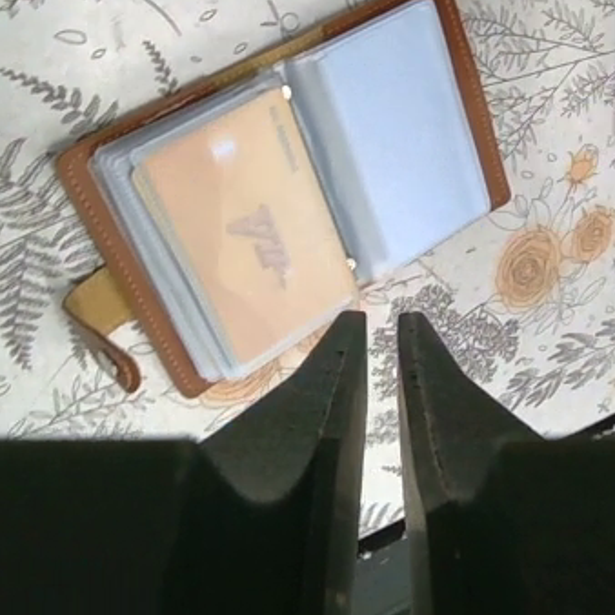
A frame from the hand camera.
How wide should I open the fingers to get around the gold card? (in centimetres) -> 5.3 centimetres
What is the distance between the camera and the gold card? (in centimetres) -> 26.0 centimetres
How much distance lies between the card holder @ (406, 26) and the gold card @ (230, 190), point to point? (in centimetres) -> 8.9 centimetres
